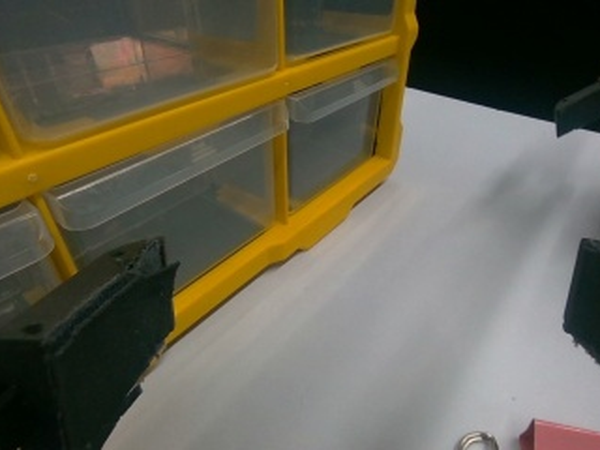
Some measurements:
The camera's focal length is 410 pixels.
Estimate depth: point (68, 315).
6.3 centimetres
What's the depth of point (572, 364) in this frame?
20.5 centimetres
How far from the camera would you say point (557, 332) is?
22.2 centimetres
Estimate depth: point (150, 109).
15.7 centimetres
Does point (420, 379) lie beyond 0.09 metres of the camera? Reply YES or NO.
YES
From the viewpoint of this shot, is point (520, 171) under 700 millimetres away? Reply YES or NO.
YES
